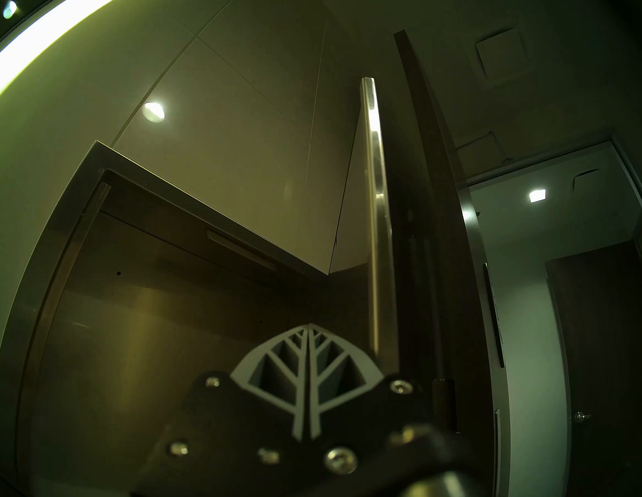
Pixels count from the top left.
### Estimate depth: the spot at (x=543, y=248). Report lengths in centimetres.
Roughly 237.7 cm

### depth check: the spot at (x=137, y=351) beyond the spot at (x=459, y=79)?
No

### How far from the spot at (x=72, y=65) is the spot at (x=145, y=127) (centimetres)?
Roughly 11.9 cm

